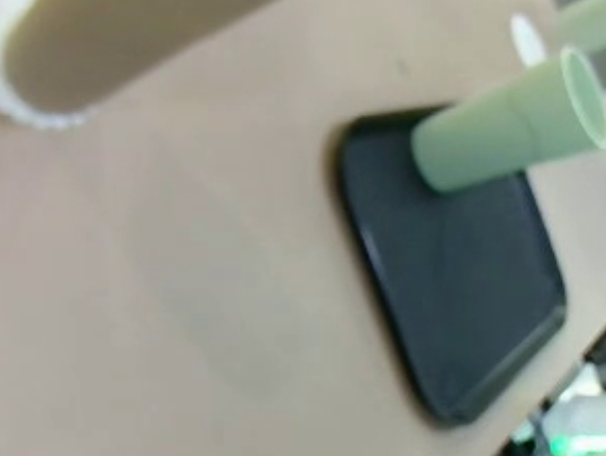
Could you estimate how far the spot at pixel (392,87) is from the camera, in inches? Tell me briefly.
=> The depth of the spot at pixel (392,87) is 26.5 in.
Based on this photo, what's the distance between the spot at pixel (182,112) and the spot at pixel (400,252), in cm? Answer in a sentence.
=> The actual distance between the spot at pixel (182,112) and the spot at pixel (400,252) is close to 21.3 cm.
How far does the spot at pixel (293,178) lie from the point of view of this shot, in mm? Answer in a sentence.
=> The spot at pixel (293,178) lies at roughly 590 mm from the camera.
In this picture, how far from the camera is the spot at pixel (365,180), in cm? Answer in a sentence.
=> The estimated depth of the spot at pixel (365,180) from the camera is 59.9 cm.
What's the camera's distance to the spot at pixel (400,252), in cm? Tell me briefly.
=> The spot at pixel (400,252) sits 60.8 cm from the camera.
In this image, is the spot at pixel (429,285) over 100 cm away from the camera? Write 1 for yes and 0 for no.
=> 0
